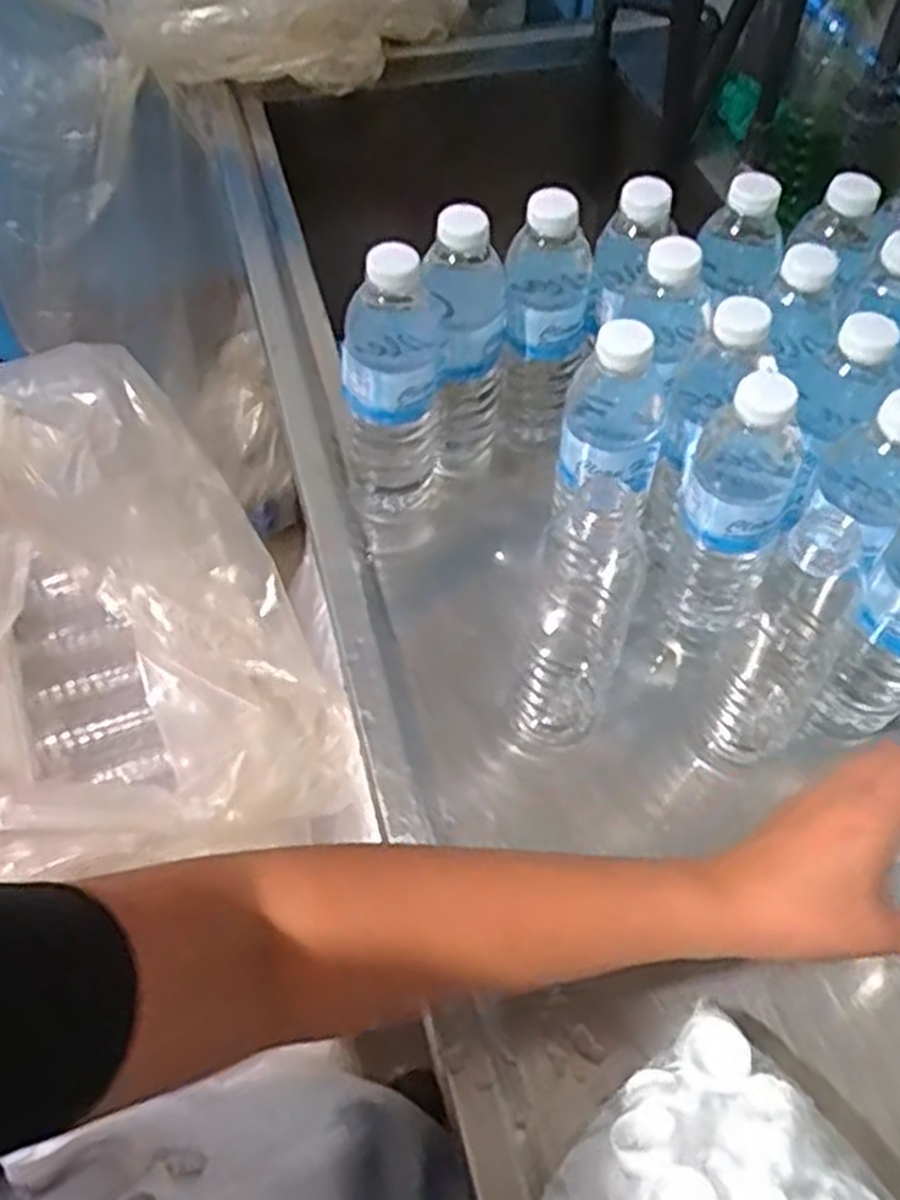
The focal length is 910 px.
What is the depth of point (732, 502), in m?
0.527
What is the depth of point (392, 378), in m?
0.587
